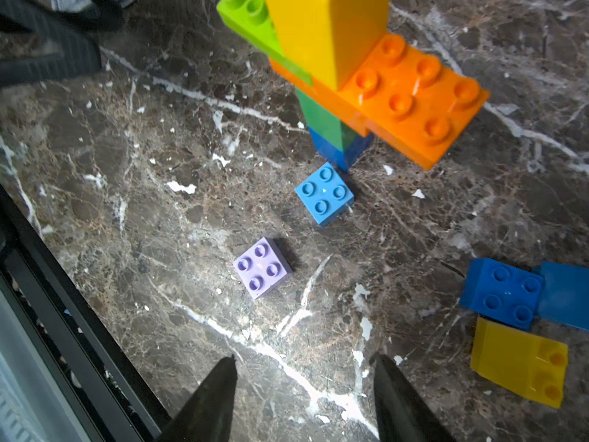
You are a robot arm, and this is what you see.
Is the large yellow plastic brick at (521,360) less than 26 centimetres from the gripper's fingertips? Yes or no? yes
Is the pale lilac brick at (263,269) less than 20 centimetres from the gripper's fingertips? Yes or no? yes
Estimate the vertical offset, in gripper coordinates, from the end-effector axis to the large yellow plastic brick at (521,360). down by 3.4 centimetres
